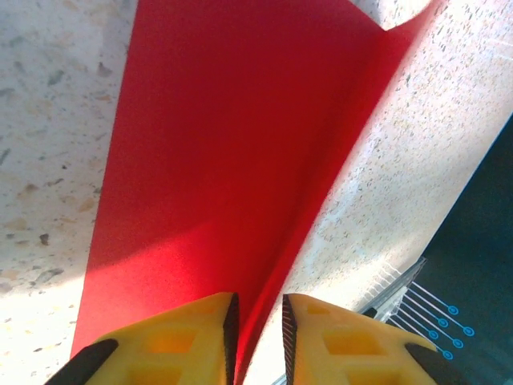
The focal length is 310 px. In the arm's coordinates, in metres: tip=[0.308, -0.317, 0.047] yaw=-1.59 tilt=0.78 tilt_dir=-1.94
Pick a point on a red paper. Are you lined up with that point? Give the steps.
Red paper: pixel (248, 100)
Spot straight below the gripper: (195, 240)
Gap right in the picture ~ 0.026 m
Gap up in the picture ~ 0.046 m
Picture right, in the arm's axes = (cos(yaw), sin(yaw)) = (cos(-1.59), sin(-1.59)) = (-0.019, -1.000)
Picture up, in the arm's axes = (-sin(yaw), cos(yaw)) = (1.000, -0.019)
Move = gap right * picture right + gap up * picture up = 0.026 * (-0.019, -1.000) + 0.046 * (1.000, -0.019) = (0.046, -0.027) m
New position = tip + move = (0.308, -0.317) + (0.046, -0.027) = (0.354, -0.344) m
Length of the move = sqrt(0.046**2 + (-0.027)**2) = 0.053 m
Lined up (within 0.02 m)? 0.053 >= 0.02, so no
